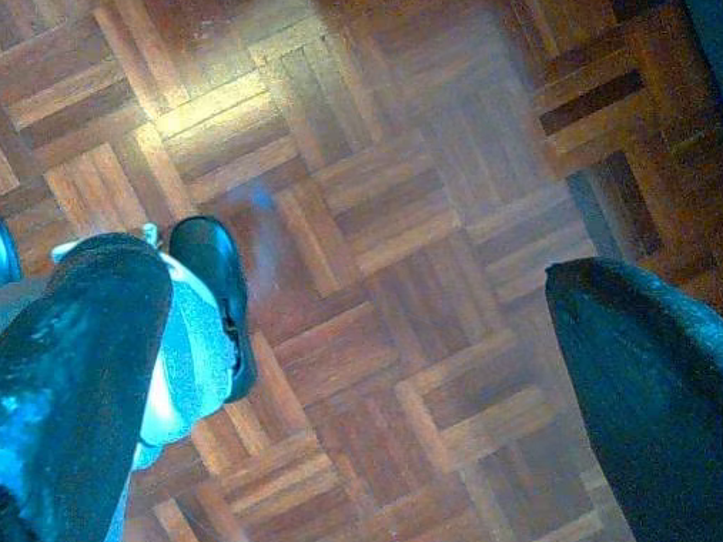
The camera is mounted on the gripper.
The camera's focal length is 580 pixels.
Operator: Distance of point (213, 485) from the lens in metres?
Robot: Approx. 0.674 meters.
Operator: Distance of point (338, 184) from the lens in metres?
Robot: Approx. 0.615 meters.
Operator: Distance of point (541, 228) from the lens in metres?
Robot: Approx. 0.640 meters.
Operator: Distance of point (625, 236) from the lens in metres?
Robot: Approx. 0.649 meters.
Operator: Distance of point (441, 404) from the lens in metres?
Robot: Approx. 0.675 meters.
Operator: Distance of point (374, 10) from the lens in metres?
Robot: Approx. 0.579 meters.
Operator: I'd like the distance from the camera to point (352, 455). Answer in metres.
Robot: Approx. 0.683 meters.
Operator: Point (338, 184) and point (625, 236): distance in metres?
Robot: Approx. 0.328 meters.
